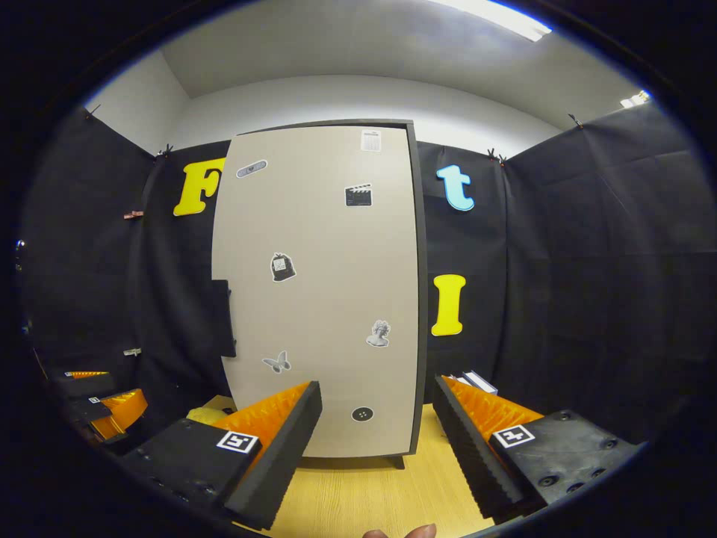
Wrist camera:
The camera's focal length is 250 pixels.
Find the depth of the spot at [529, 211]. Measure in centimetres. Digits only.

88.1

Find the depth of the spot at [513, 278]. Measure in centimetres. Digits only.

99.9

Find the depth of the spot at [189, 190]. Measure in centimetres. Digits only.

88.9

